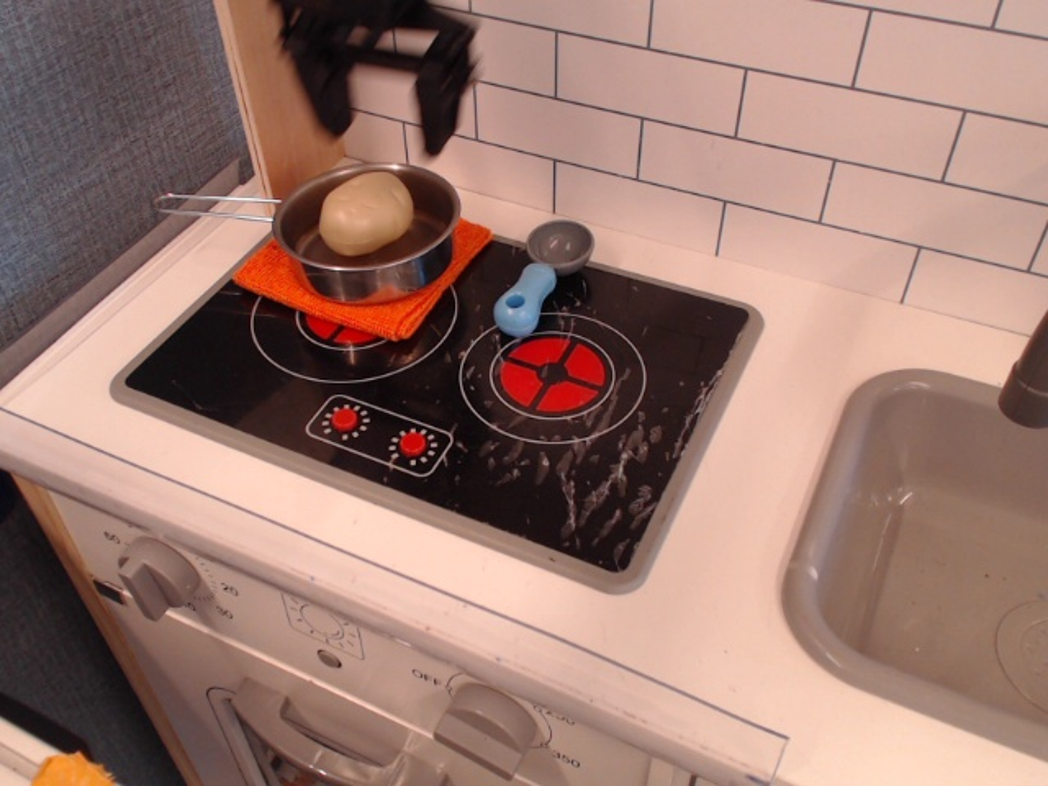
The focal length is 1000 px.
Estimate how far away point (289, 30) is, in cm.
48.5
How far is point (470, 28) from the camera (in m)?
0.455
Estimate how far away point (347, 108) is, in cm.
52.2
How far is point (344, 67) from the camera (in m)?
0.487
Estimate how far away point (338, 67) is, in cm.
48.8
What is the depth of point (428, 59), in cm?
46.4
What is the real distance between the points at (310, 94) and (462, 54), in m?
0.085
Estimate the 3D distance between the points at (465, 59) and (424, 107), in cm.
3.0
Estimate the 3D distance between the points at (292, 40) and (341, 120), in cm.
5.0
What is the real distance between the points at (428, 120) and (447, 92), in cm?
1.7
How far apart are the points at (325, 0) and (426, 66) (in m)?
0.064
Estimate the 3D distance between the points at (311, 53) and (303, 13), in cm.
1.8
